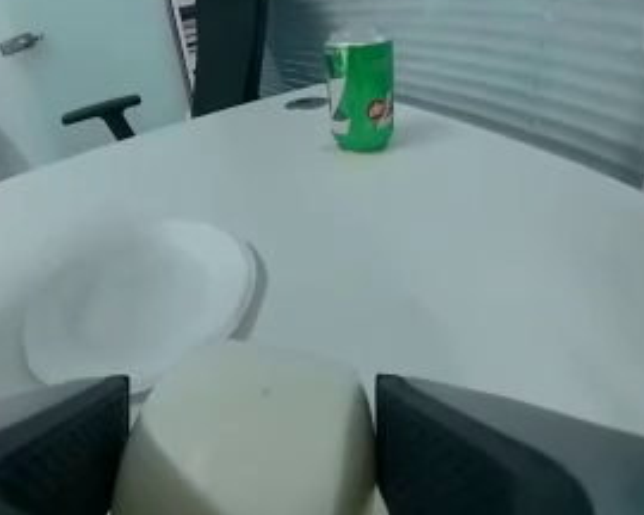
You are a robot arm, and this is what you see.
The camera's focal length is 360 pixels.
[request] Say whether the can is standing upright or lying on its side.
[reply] The can is standing upright.
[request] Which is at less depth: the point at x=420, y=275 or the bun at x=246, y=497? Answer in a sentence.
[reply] Between the point at x=420, y=275 and the bun at x=246, y=497, the one that comes first in depth is the bun at x=246, y=497.
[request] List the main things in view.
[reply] Gripper jaws, rounded off-white object, plate, green can, table, chair, blinds
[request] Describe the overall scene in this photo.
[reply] A gripper holds a rounded, off-white object above a white table in what looks like an office. A white plate and a green can sit on the table. Behind it are a dark chair and a surface with horizontal slats like blinds.
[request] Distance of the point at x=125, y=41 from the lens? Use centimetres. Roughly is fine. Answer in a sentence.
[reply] The point at x=125, y=41 has a depth from the camera of 148 centimeters.
